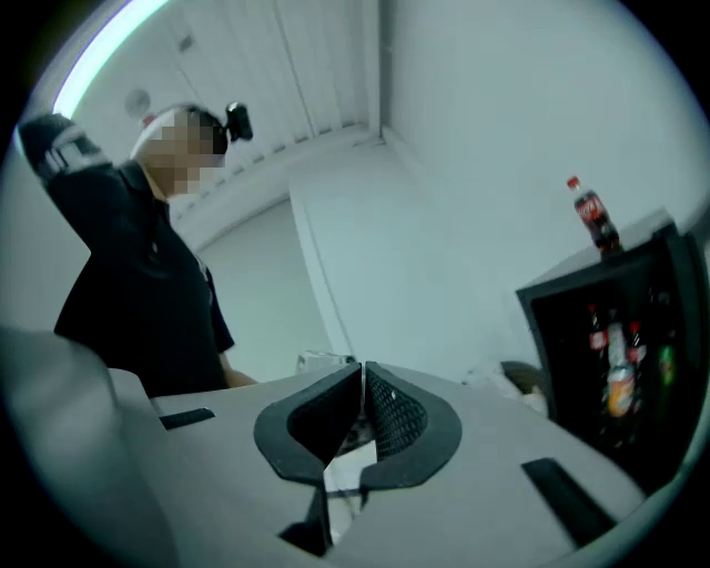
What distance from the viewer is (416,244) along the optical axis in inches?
41.30

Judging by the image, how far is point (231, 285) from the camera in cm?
135.2

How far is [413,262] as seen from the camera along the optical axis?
1020 mm

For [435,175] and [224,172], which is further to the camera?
[224,172]

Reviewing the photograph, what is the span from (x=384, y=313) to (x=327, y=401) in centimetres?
90.9

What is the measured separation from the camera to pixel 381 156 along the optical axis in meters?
1.325

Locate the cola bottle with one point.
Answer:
(595, 217)

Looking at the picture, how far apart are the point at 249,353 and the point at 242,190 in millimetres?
1558

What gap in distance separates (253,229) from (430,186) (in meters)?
1.632

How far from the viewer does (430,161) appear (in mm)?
971

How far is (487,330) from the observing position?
0.826 meters

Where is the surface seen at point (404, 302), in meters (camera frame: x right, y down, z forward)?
(0.278, 0.121, 0.958)

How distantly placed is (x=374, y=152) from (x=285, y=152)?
2.945 ft

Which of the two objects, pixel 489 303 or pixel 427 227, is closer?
pixel 489 303

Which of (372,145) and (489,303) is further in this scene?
(372,145)

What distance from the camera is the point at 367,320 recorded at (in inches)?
37.57

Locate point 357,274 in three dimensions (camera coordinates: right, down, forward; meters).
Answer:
(0.005, -0.045, 1.044)

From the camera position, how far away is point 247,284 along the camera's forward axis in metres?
1.310
